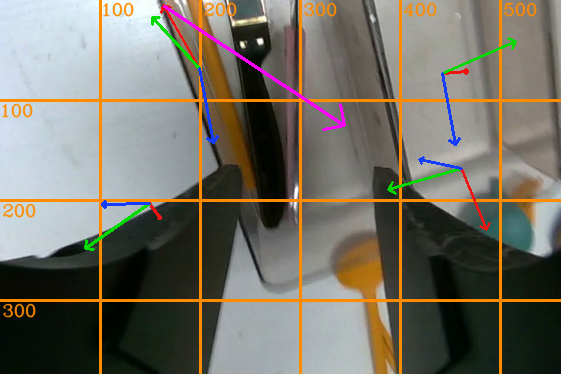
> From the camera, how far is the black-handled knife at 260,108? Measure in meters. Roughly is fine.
Around 0.23 meters.
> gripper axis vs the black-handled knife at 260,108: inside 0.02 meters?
No.
